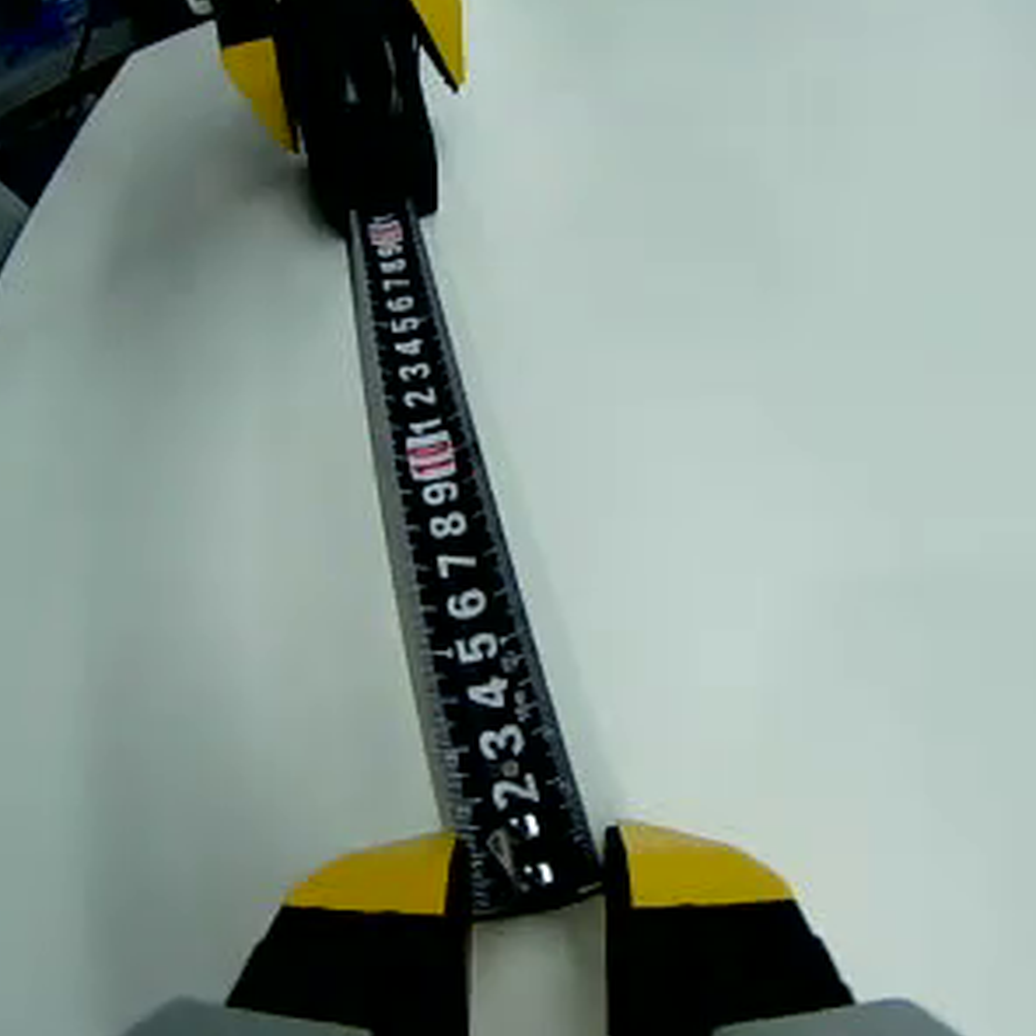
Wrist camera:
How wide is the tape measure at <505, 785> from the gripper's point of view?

2.4 centimetres

